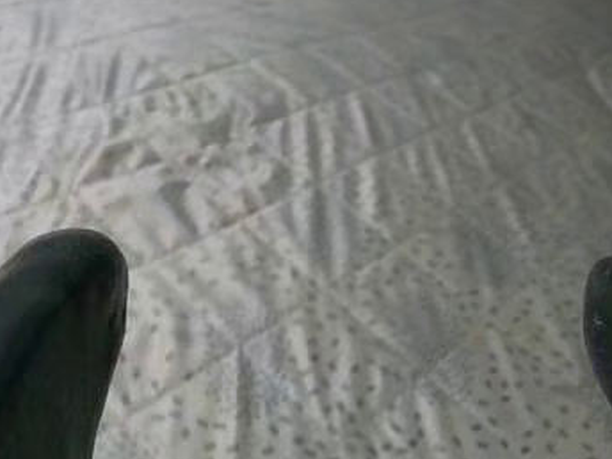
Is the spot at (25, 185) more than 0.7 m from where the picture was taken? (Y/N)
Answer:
N
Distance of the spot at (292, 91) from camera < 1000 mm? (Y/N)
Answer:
Y
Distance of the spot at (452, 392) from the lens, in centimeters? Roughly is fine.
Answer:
Around 52 cm.
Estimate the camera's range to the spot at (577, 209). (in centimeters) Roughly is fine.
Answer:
I'd say 75 cm.
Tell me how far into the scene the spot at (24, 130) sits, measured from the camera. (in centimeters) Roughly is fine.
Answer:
It's roughly 61 cm from the lens.
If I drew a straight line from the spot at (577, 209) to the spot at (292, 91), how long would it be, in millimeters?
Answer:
Close to 322 mm.
